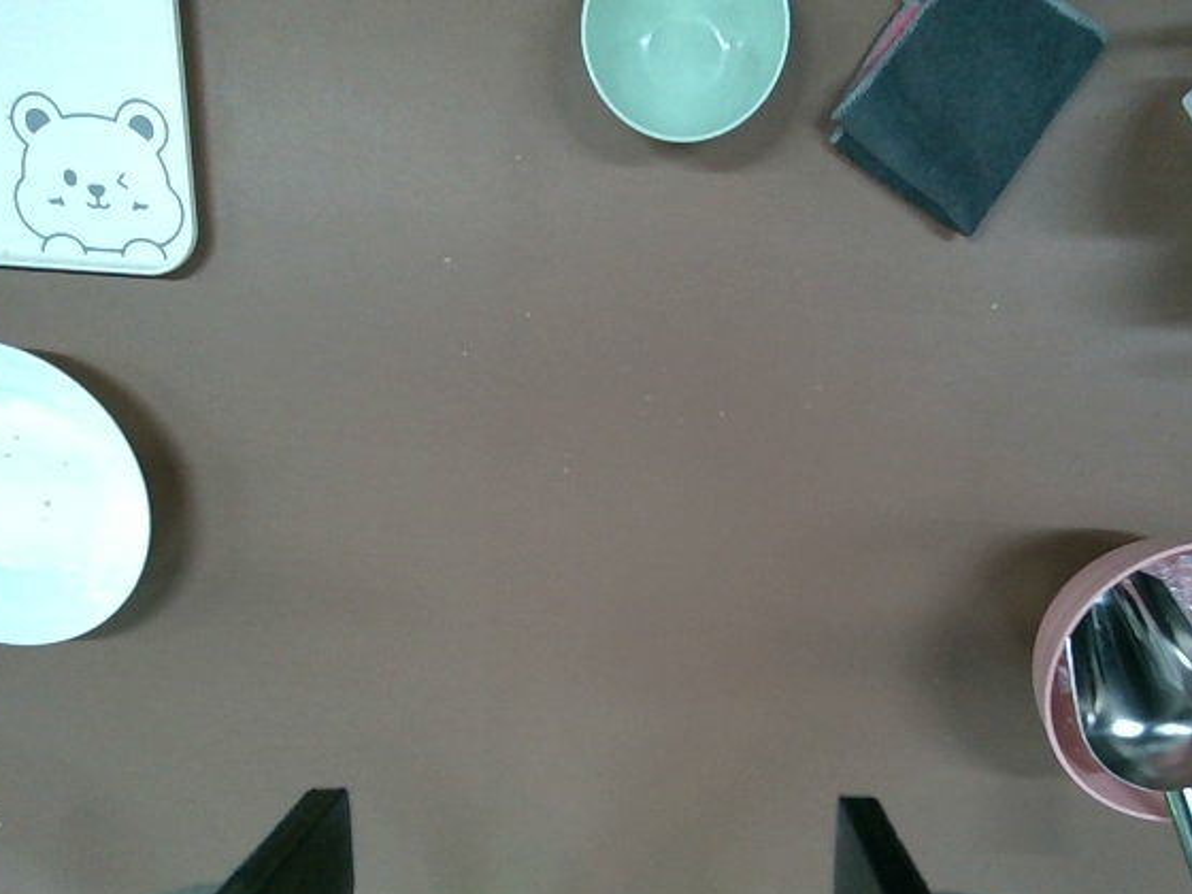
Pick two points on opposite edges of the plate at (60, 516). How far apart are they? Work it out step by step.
Real span ≈ 20.4 cm
Edge pixels: (59, 369), (59, 641)
Span in the image = 641 − 369 = 272 px
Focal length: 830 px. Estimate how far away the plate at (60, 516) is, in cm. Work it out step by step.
Depth = focal length × real span ÷ span in the image = 830 × 20.4 ÷ 272 = 62.2 cm
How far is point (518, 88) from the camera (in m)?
0.533
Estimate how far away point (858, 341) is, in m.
0.567
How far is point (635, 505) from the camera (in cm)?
60.3
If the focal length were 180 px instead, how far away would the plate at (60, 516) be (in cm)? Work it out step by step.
Depth = focal length × real span ÷ span in the image = 180 × 20.4 ÷ 272 = 13.5 cm
